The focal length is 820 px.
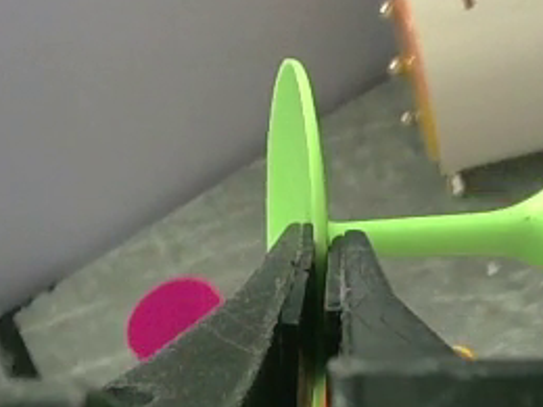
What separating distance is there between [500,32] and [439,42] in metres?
0.057

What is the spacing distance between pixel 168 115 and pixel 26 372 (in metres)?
0.319

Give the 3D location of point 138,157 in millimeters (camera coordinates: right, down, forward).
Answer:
(-154, -56, 989)

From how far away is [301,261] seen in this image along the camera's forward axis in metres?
0.124

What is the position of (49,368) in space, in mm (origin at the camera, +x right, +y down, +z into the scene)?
(-232, 172, 909)

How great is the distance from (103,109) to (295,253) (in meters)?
0.829

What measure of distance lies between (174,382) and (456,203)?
83.8 cm

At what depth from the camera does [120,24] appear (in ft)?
2.885

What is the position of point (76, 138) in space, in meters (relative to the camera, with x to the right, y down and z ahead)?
(-0.214, -0.073, 0.933)

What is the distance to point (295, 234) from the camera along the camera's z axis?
139mm

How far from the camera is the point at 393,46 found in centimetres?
108.7

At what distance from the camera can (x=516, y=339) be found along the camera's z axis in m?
0.764

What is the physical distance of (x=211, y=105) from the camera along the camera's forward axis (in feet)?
3.272

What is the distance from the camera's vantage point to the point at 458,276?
0.829 metres

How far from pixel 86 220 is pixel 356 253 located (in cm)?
90.4

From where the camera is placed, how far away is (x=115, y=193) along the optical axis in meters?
1.000

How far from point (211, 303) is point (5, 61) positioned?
343mm

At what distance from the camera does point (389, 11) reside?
2.662ft
